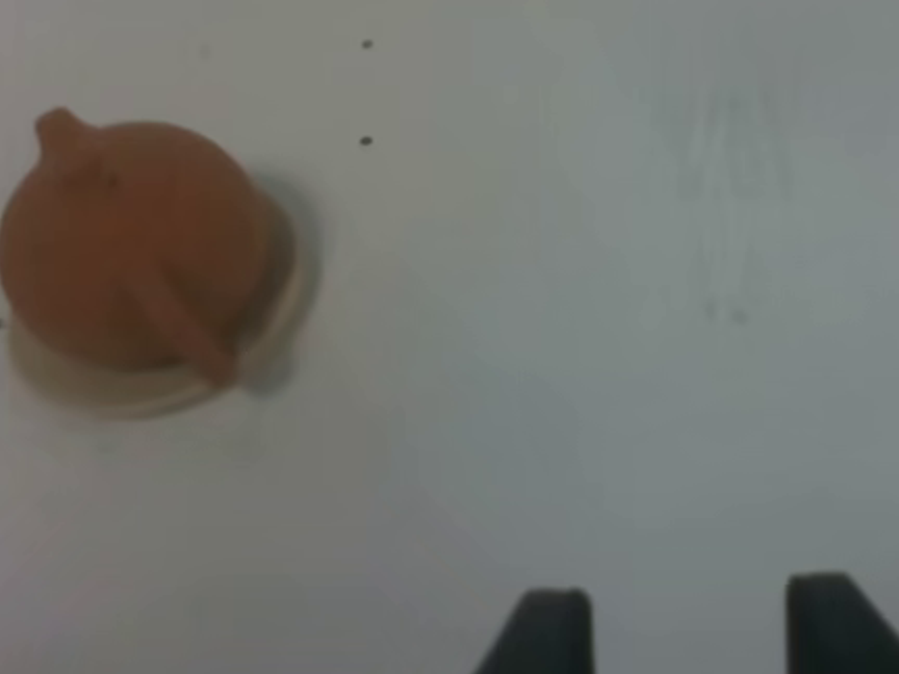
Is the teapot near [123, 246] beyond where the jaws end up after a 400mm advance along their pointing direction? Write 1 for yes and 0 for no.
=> 0
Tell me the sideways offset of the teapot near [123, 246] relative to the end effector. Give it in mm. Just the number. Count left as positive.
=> 169
